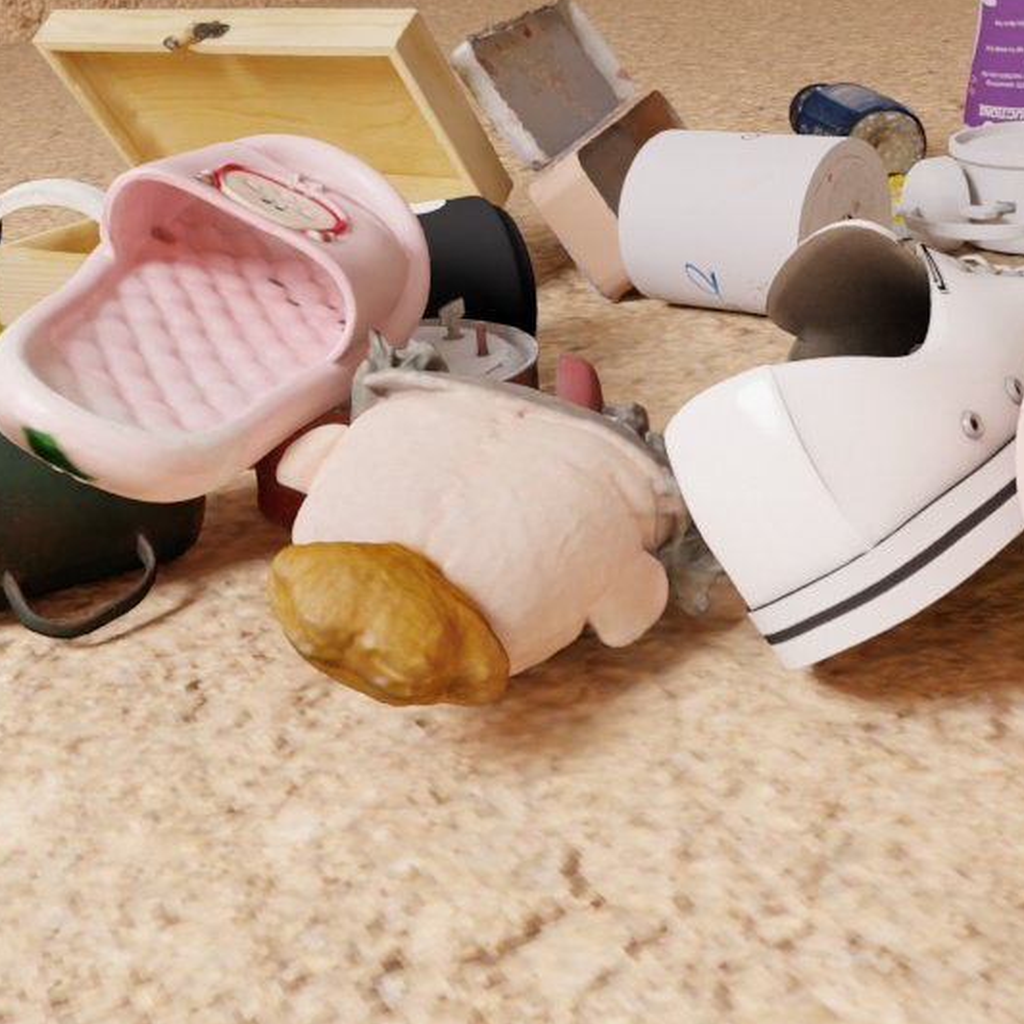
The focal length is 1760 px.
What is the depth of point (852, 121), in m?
1.070
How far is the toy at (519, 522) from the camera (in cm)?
49.7
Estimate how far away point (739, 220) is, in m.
0.793
